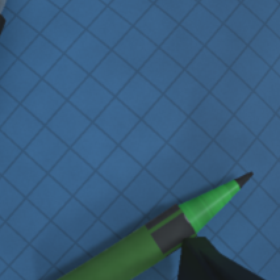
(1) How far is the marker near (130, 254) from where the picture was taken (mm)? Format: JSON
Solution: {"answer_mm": 120}
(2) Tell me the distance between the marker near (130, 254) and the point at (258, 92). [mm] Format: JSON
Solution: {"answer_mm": 74}
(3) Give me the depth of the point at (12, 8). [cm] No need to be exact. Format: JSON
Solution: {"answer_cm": 13}
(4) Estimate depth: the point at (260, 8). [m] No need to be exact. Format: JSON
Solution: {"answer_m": 0.14}
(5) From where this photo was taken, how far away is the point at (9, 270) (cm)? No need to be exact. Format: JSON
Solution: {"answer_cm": 13}
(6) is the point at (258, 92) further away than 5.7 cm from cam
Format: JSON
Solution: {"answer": true}
